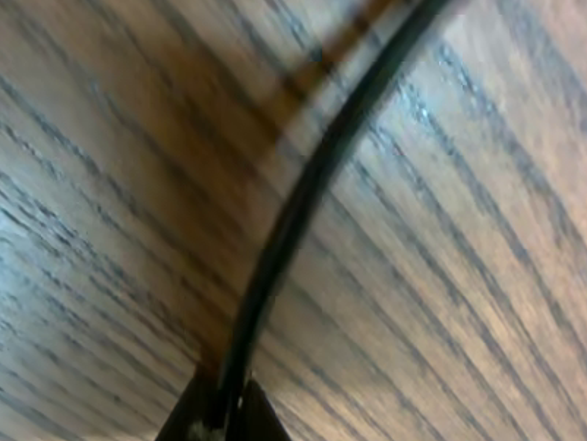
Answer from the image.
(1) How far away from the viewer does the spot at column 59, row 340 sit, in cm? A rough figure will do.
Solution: 8
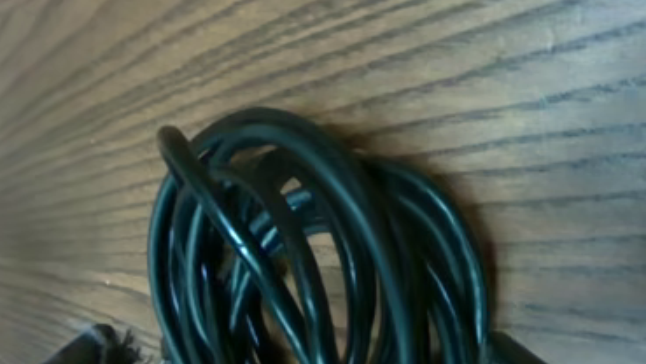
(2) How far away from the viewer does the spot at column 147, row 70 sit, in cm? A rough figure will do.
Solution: 21
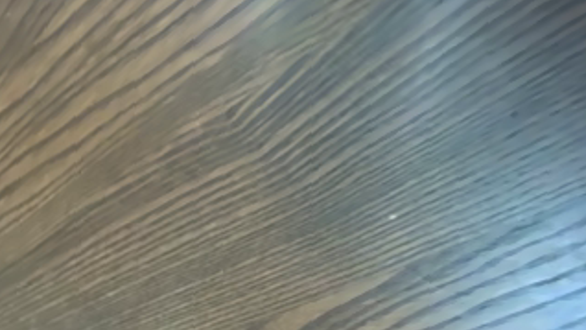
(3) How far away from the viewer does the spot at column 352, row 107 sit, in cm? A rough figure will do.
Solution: 22
